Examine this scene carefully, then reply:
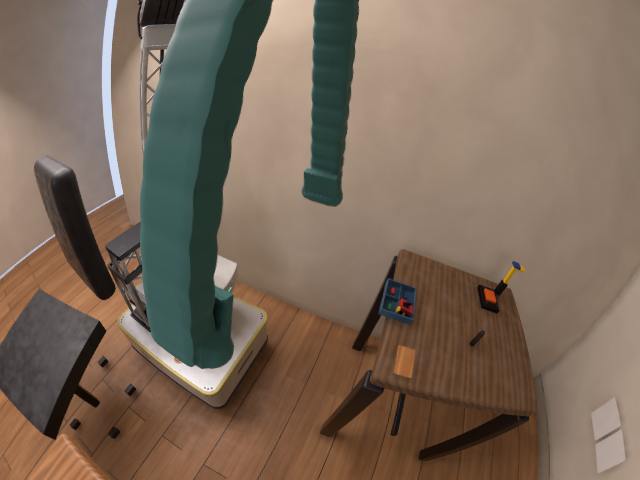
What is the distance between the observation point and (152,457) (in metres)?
0.648

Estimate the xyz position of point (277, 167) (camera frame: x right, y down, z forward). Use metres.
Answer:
(-0.196, -0.335, 1.118)

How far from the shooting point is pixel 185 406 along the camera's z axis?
3.011 feet

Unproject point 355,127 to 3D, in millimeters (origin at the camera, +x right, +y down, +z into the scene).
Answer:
(138, -438, 907)

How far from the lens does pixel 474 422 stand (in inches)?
39.37

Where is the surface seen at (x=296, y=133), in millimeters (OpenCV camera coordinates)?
(-100, -452, 1001)

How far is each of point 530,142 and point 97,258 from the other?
1641mm

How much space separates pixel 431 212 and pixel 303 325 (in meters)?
0.989

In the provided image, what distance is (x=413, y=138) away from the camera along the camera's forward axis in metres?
0.849

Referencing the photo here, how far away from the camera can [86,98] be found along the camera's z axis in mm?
1409

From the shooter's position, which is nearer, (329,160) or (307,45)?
(329,160)

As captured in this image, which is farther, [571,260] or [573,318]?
[573,318]

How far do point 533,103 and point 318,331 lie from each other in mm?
1580

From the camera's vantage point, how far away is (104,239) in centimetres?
169.0

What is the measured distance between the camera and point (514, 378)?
52.0 centimetres

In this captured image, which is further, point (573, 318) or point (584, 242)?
point (573, 318)

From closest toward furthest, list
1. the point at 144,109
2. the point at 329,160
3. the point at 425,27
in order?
1. the point at 329,160
2. the point at 144,109
3. the point at 425,27

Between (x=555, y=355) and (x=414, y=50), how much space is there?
197.2 centimetres

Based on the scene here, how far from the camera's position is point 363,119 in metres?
0.879

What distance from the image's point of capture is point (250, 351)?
105.2 cm

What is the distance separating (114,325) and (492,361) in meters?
1.894

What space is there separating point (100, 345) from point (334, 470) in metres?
1.446

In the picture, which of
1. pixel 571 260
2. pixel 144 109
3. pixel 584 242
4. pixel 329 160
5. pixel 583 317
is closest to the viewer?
pixel 329 160
